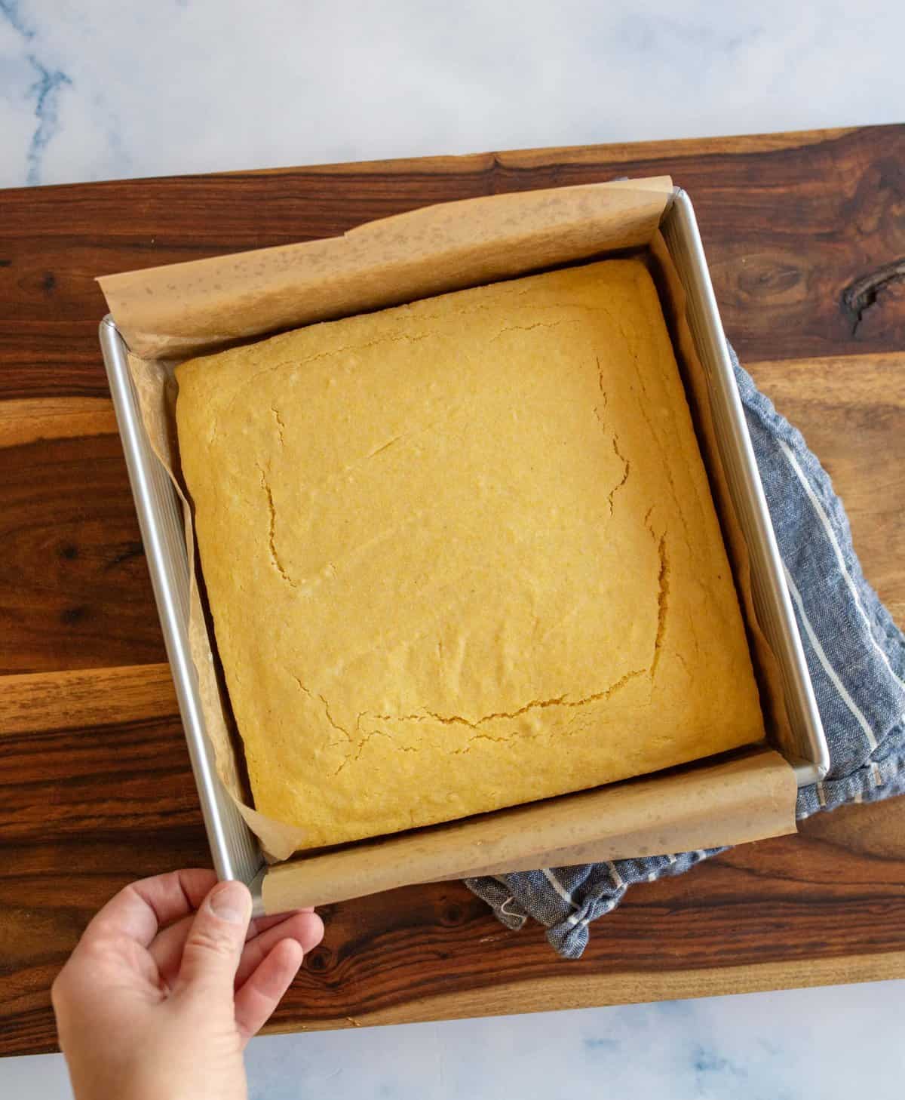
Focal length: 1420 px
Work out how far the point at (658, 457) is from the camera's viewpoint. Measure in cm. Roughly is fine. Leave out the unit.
52
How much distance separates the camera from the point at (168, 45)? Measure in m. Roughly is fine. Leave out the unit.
0.61
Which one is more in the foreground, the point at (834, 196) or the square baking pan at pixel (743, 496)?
square baking pan at pixel (743, 496)
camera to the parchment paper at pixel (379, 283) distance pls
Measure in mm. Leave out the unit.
519
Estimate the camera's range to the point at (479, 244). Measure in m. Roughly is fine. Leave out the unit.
0.50
